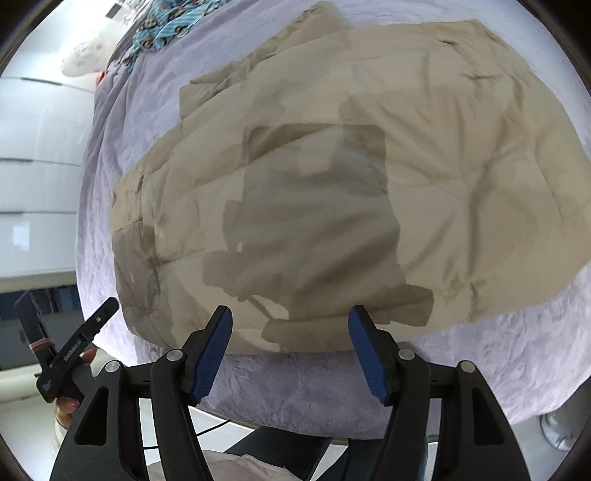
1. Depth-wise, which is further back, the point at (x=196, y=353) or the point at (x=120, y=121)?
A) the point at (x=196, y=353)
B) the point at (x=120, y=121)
B
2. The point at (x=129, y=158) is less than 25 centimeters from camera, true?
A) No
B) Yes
A
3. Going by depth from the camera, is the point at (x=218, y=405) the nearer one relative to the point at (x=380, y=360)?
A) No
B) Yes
A
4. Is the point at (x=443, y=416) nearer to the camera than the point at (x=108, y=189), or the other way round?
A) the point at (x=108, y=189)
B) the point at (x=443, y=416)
B
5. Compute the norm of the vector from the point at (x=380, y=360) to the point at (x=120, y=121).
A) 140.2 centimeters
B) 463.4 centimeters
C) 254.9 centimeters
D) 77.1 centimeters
D
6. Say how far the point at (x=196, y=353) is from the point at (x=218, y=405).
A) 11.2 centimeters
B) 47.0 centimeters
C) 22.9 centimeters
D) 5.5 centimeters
C
